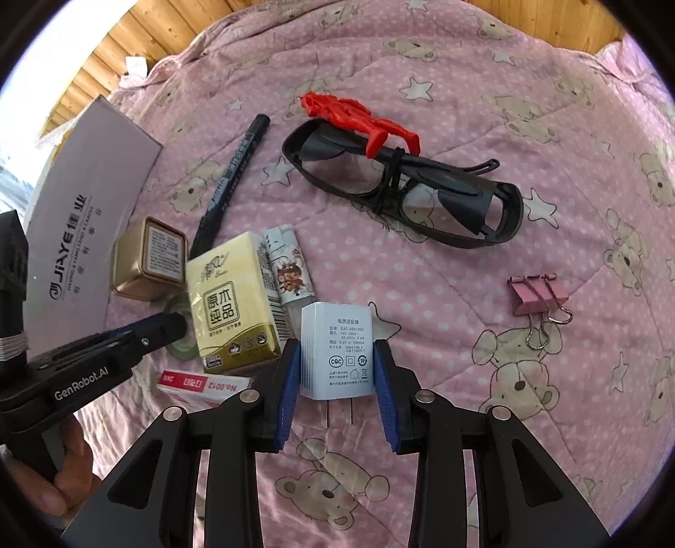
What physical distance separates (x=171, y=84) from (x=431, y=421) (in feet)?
1.667

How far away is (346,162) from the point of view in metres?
0.159

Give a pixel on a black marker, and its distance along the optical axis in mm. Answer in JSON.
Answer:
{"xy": [230, 177], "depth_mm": 177}

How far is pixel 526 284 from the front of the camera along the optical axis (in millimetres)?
113

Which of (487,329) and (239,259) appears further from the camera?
(239,259)

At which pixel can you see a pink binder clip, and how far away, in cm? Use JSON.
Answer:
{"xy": [536, 295], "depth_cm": 10.9}

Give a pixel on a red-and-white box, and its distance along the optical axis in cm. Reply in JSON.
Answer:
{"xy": [203, 384], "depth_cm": 11.8}

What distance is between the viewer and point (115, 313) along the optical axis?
20.3cm

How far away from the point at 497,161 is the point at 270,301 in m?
0.162

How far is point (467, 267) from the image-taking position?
0.127m

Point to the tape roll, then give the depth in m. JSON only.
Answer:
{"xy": [179, 306], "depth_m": 0.172}

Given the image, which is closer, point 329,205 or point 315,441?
point 315,441

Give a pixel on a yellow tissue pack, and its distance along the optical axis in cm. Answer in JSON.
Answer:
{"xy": [228, 304], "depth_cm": 13.3}

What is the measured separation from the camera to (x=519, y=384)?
105mm

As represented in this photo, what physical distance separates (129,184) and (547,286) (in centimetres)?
38.1

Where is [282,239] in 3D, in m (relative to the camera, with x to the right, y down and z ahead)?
(-0.031, -0.024, 0.152)

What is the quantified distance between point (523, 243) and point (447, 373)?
86 mm

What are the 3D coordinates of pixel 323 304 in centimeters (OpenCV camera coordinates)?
(-0.4, 1.1, 11.1)

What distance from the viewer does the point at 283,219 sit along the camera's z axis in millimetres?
164

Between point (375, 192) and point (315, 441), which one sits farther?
point (375, 192)

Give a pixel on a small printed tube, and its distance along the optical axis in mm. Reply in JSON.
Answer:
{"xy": [291, 270], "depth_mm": 145}

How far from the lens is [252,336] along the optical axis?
12.5 centimetres

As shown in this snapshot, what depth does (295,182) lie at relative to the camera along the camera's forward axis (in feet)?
0.552
